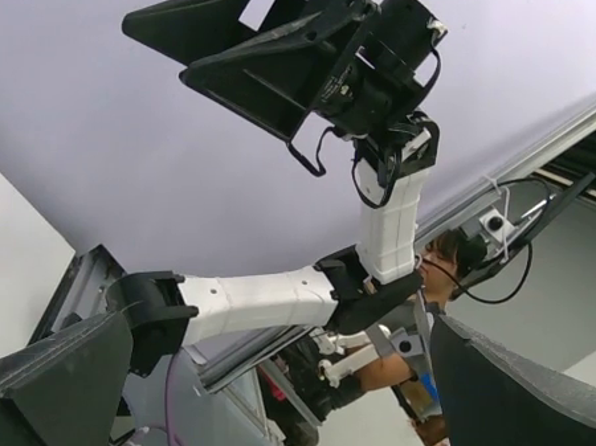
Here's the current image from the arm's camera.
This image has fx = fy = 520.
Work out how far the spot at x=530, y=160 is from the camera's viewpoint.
About 82.9 centimeters from the camera.
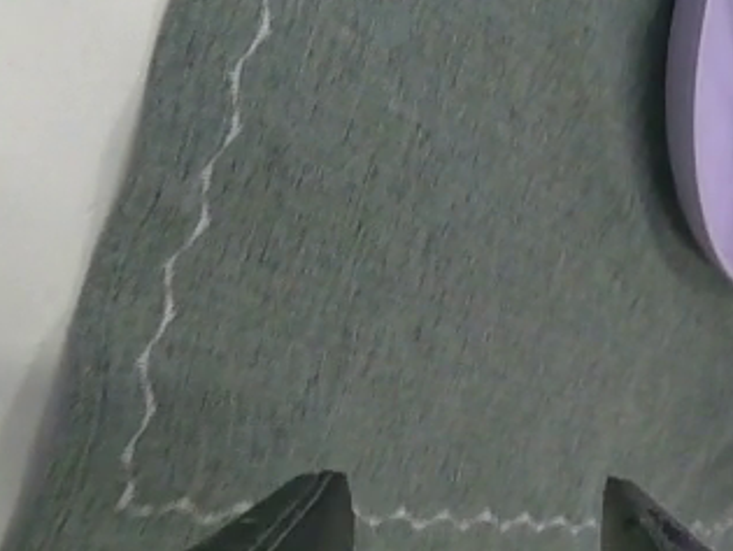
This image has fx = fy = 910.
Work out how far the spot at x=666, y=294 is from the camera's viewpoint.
About 34.3 centimeters from the camera.
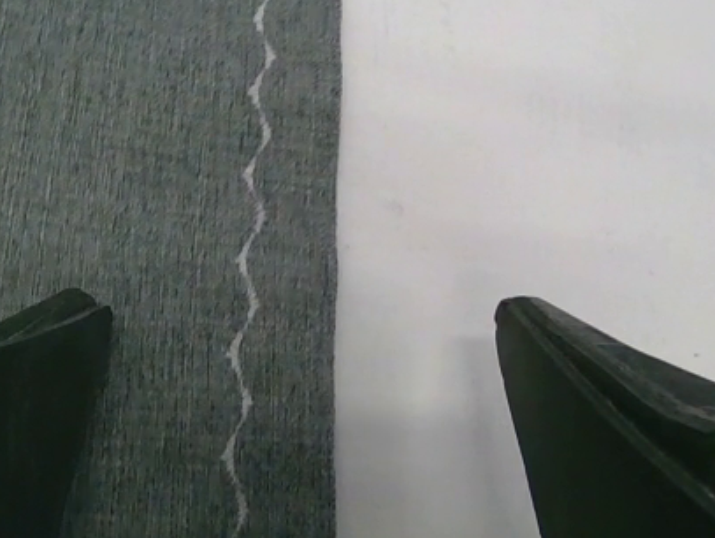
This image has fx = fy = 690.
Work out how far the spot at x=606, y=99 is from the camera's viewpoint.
About 22.9 centimeters from the camera.
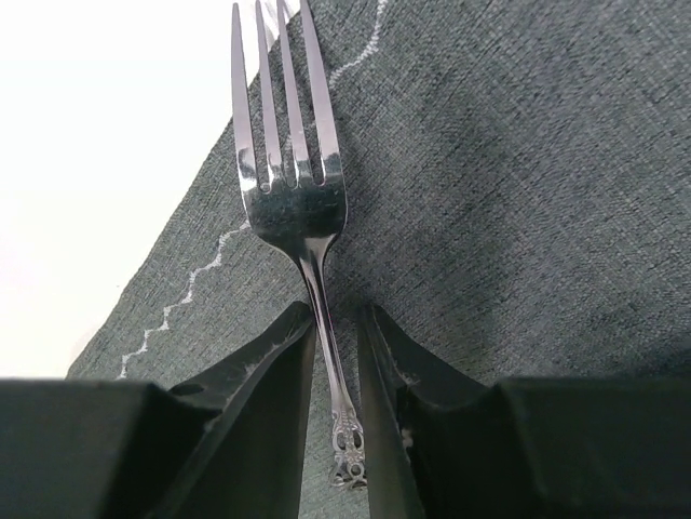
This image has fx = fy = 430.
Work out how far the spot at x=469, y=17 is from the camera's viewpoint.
About 9.8 centimeters from the camera.
